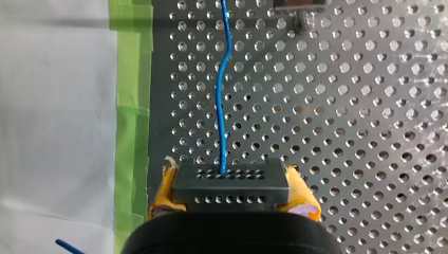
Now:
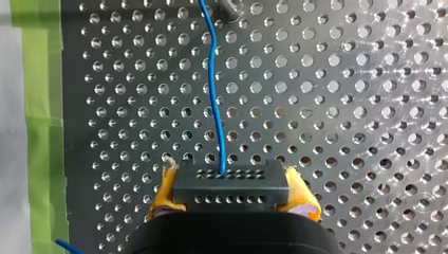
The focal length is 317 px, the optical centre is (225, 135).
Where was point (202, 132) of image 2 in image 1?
[270, 125]
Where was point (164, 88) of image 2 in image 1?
[238, 86]
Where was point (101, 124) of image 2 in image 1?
[182, 115]
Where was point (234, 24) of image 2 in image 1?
[305, 35]
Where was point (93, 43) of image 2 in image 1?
[179, 47]
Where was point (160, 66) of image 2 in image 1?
[236, 68]
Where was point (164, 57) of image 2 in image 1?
[240, 60]
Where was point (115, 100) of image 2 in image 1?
[196, 95]
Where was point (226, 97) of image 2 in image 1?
[293, 96]
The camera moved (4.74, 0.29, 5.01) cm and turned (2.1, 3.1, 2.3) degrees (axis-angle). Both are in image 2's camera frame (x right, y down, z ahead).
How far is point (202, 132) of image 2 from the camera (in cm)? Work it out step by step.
Match in image 1: (270, 125)
Lens distortion: small
Without the rotation = (270, 125) rotated by (-2.1, -3.1, -2.3) degrees = (252, 135)
Parallax in x = 252 − 202 = 50 px
Pixels from centre = 252 − 225 = 27 px
Depth = (focal length × move right − pixels from centre × move ahead) ÷ parallax = (317 × 4.74 − 27 × 5.01) ÷ 50 = (1502.58 − 135.27) ÷ 50 = 1367.31 ÷ 50 = 27.3 cm
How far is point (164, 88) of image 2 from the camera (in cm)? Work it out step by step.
Match in image 1: (238, 86)
Lens distortion: small
Without the rotation = (238, 86) rotated by (-2.1, -3.1, -2.3) degrees = (219, 98)
Parallax in x = 219 − 164 = 55 px
Pixels from centre = 219 − 225 = -6 px
Depth = (focal length × move right − pixels from centre × move ahead) ÷ parallax = (317 × 4.74 − (-6) × 5.01) ÷ 55 = (1502.58 − (-30.06)) ÷ 55 = 1532.64 ÷ 55 = 27.9 cm
